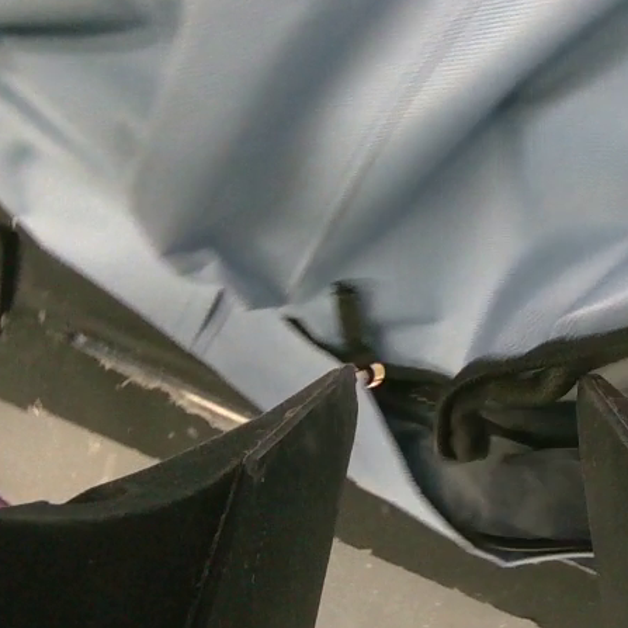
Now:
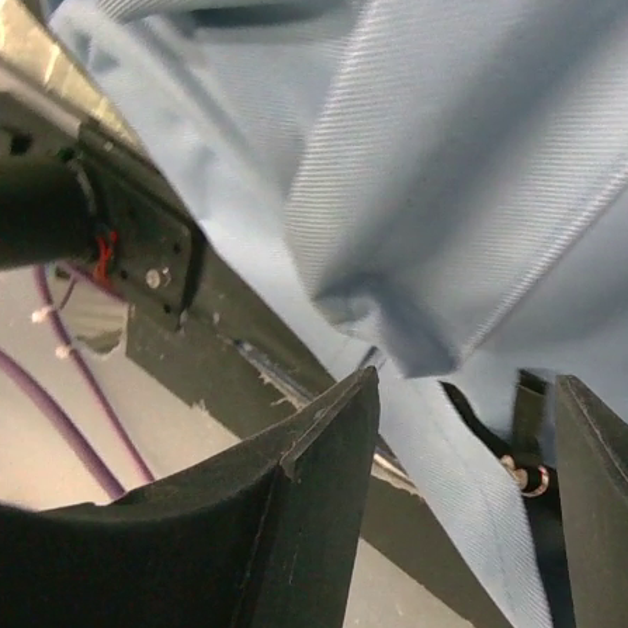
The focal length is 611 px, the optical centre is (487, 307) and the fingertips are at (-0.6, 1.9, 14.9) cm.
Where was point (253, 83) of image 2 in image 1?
[70, 85]
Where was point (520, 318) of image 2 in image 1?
[329, 247]
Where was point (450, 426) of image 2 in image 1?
[297, 354]
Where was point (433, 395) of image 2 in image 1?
[277, 329]
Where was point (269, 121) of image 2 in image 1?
[91, 116]
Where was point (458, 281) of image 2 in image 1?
[276, 228]
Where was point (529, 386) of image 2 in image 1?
[343, 293]
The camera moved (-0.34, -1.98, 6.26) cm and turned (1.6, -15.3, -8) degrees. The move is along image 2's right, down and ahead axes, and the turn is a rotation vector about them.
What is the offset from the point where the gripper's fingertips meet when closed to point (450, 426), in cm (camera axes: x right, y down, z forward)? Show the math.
In image 1: (297, 354)
Lens distortion: small
Corrected for the turn = (297, 354) rotated by (-1.6, 15.3, 8) degrees = (460, 354)
Parallax in y = 354 − 426 = -72 px
Pixels from centre = 354 − 307 = 47 px
Depth = (focal length × move down − pixels from centre × move ahead) ÷ parallax = (611 × (-1.98) − 47 × 6.26) ÷ (-72) = (-1209.78 − 294.22) ÷ (-72) = -1504 ÷ (-72) = 20.9 cm
Right of the camera = (x − centre x) × depth ÷ focal length = (450 − 487) × 20.9 ÷ 611 = -1.3 cm
Down from the camera = (y − centre y) × depth ÷ focal length = (426 − 307) × 20.9 ÷ 611 = 4.1 cm
Offset = (right, down, depth) − fingertips = (-1.3, 4.1, 20.9) − (-0.6, 1.9, 14.9) = (-0.7, 2.2, 6.0) cm
Between the fingers? no
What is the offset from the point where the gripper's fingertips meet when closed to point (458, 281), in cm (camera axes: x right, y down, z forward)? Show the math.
In image 1: (276, 228)
Lens distortion: small
Corrected for the turn = (276, 228) rotated by (-1.6, 15.3, 8) degrees = (458, 233)
Parallax in y = 233 − 281 = -48 px
Pixels from centre = 233 − 307 = -74 px
Depth = (focal length × move down − pixels from centre × move ahead) ÷ parallax = (611 × (-1.98) − (-74) × 6.26) ÷ (-48) = (-1209.78 − (-463.24)) ÷ (-48) = -746.54 ÷ (-48) = 15.6 cm
Right of the camera = (x − centre x) × depth ÷ focal length = (458 − 487) × 15.6 ÷ 611 = -0.7 cm
Down from the camera = (y − centre y) × depth ÷ focal length = (281 − 307) × 15.6 ÷ 611 = -0.7 cm
Offset = (right, down, depth) − fingertips = (-0.7, -0.7, 15.6) − (-0.6, 1.9, 14.9) = (-0.1, -2.6, 0.7) cm
Between the fingers? no
